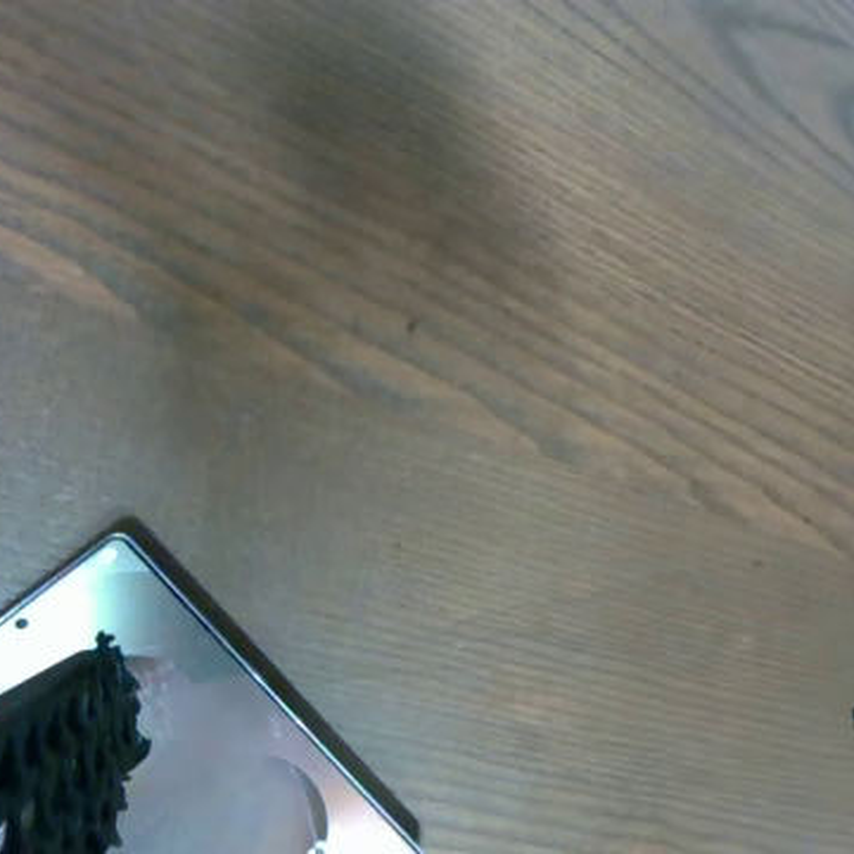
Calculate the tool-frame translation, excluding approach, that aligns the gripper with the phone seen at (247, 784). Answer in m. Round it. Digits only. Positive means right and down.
[-0.09, 0.15]
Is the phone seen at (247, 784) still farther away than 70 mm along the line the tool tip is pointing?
yep
